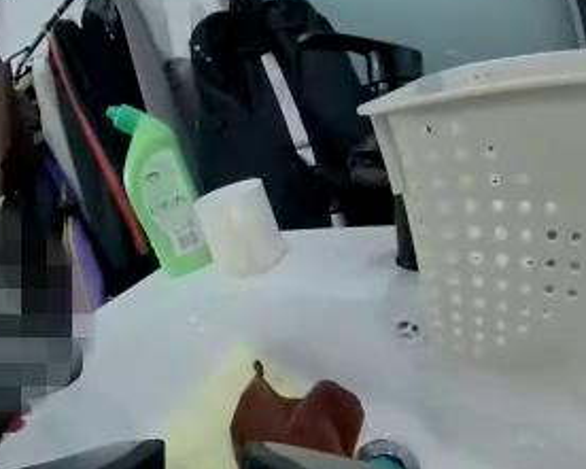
Guess how far the spot at [143, 363] is from the lens.
[a] 526 mm
[b] 298 mm
Answer:
b
What's the camera depth reading for the spot at [347, 304]?
[a] 39 mm
[b] 287 mm
[c] 76 mm
[d] 148 mm
Answer:
b
What's the depth to the spot at [453, 313]?
[a] 167 mm
[b] 42 mm
[c] 84 mm
[d] 333 mm
Answer:
a
The spot at [262, 211] vs the spot at [351, 349], which is nearer the lens?
[a] the spot at [351, 349]
[b] the spot at [262, 211]
Answer:
a
The spot at [351, 349] from the spot at [262, 211], distance?
[a] 1135 mm
[b] 320 mm
[c] 603 mm
[d] 170 mm
Answer:
d
Estimate the real-world distance between the spot at [323, 391] and the spot at [262, 107].
[a] 482 mm
[b] 229 mm
[c] 51 mm
[d] 109 mm
Answer:
a
What depth does the camera see the spot at [323, 391] at?
[a] 273 mm
[b] 564 mm
Answer:
a
